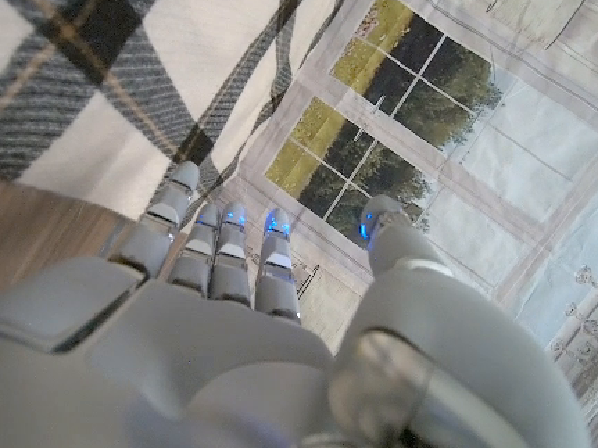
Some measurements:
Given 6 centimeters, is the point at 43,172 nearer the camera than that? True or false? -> false
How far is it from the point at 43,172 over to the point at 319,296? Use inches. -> approximately 18 inches
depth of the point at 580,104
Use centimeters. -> approximately 54 centimeters
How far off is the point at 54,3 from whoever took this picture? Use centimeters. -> approximately 11 centimeters
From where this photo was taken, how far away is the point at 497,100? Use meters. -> approximately 0.54 meters
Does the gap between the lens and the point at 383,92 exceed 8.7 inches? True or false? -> true
